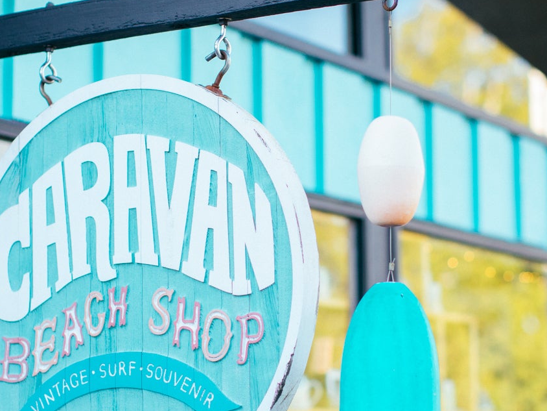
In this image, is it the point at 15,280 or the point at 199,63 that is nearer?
the point at 15,280

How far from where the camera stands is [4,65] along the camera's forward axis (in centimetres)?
282

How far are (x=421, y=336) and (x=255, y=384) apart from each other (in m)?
0.24

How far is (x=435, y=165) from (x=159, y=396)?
9.24ft

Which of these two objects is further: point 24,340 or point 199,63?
point 199,63

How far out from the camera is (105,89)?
64.1 inches

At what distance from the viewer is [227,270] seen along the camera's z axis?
149 centimetres

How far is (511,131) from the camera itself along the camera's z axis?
15.2ft

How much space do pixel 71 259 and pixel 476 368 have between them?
12.0 feet

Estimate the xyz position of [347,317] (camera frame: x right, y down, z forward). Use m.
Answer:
(0.26, 0.40, 3.89)

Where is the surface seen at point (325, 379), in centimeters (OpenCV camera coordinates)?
(20, 66, 410)

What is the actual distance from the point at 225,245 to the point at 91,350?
26 cm

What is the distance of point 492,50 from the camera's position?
4.93 metres

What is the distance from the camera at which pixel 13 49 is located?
5.62ft

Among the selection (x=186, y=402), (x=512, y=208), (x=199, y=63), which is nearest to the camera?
(x=186, y=402)

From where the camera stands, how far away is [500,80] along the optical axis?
487 cm

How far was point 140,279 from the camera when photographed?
61.3 inches

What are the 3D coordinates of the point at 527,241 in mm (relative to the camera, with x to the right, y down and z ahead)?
(1092, 156, 4660)

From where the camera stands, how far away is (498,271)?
188 inches

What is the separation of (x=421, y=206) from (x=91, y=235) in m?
2.55

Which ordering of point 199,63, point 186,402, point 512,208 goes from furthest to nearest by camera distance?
1. point 512,208
2. point 199,63
3. point 186,402

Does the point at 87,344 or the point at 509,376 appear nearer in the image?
the point at 87,344

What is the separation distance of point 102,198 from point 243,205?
0.23 m
